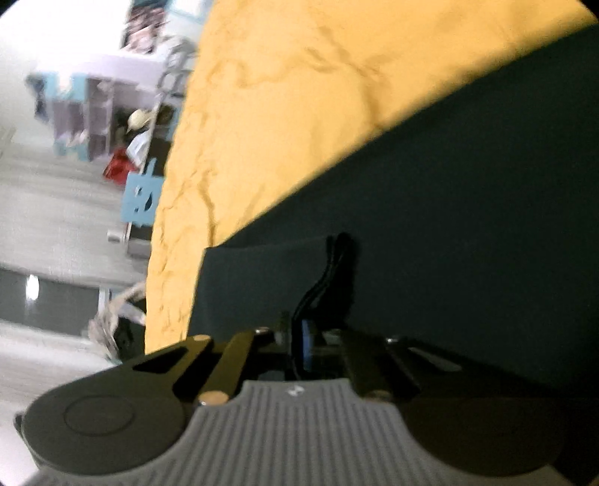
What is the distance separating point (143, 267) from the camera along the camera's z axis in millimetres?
2407

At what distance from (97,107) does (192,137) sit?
6.150ft

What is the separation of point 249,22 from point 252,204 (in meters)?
0.662

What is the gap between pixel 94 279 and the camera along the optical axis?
6.800 feet

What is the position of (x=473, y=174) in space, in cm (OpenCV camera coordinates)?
(7.3, -3.2, 9.7)

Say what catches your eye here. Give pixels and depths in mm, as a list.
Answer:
- pants [468,224]: 98 mm

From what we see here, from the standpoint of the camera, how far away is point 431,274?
0.106 metres

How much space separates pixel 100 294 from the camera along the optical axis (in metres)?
2.123

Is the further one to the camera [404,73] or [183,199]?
[183,199]

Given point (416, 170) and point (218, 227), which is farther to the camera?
point (218, 227)

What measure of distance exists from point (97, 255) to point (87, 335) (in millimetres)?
769

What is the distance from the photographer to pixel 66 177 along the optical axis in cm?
205.7

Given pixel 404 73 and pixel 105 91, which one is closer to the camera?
pixel 404 73

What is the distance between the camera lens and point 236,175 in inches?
14.22

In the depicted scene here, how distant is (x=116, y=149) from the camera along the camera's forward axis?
2.390 m

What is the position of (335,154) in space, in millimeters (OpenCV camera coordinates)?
(27, -68, 188)

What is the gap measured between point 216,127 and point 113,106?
7.005 feet

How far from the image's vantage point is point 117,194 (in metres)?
2.414
